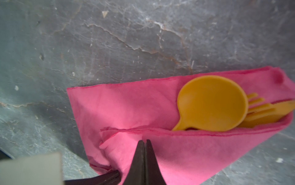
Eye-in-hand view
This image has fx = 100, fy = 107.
Query: Estimate the distance from the camera to the spot at (143,118). Answer in centimeters. A rough figure will do. Leave out the unit.
Result: 10
Query: Find the distance between the grey table at (143,40) and the camera. Answer in centimeters. A rough figure will do. Leave out the unit.
Result: 9
Query: How far back from the lens is the hot-pink paper napkin at (127,108) (centimeters)? A rough figure will do. Leave out the unit.
Result: 10
Query: What distance separates the fork at (261,108) from the camera (centimeters)? A rough figure will do. Leave out the unit.
Result: 7
Query: distance camera the spot at (34,70)
Answer in centimeters. A rough figure will do. Leave out the unit.
Result: 13
